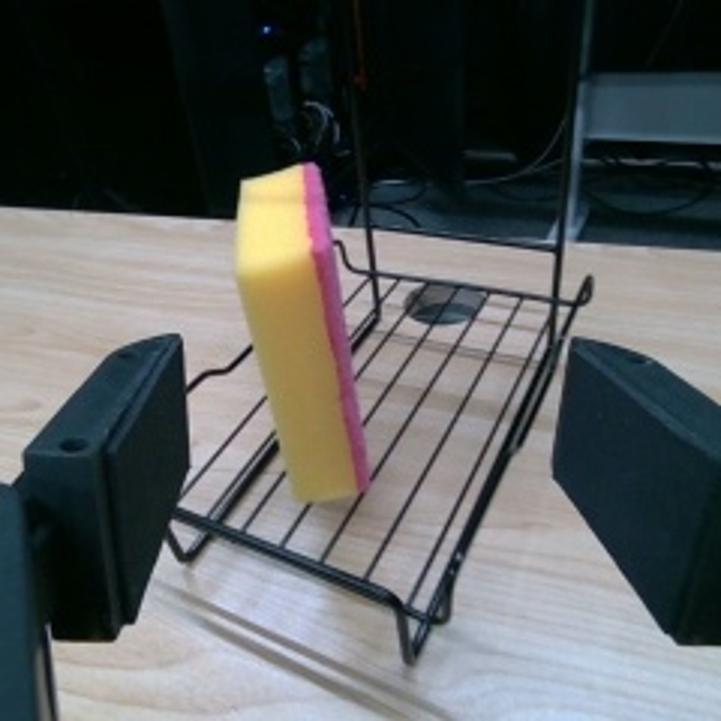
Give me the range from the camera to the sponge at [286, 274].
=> Measured from the camera, the sponge at [286, 274] is 19.3 cm away.
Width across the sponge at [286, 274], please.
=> A grasp on the sponge at [286, 274] requires a jaw opening of about 2.8 cm.
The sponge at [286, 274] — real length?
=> The overall length of the sponge at [286, 274] works out to 12.3 cm.
